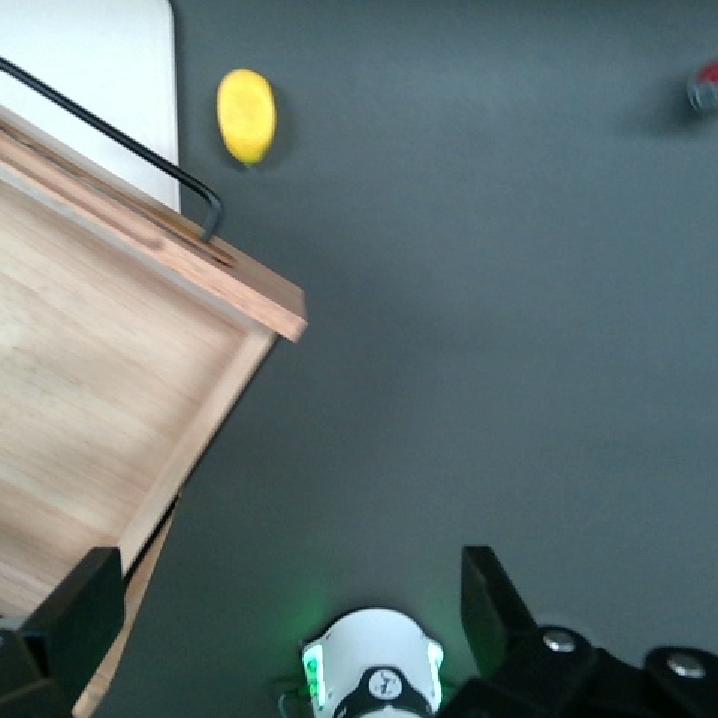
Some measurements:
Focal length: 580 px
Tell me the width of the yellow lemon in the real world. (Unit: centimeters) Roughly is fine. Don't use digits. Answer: six centimetres
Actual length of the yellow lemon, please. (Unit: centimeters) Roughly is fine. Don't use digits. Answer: nine centimetres
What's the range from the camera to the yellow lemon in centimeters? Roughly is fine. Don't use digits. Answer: fifty-four centimetres
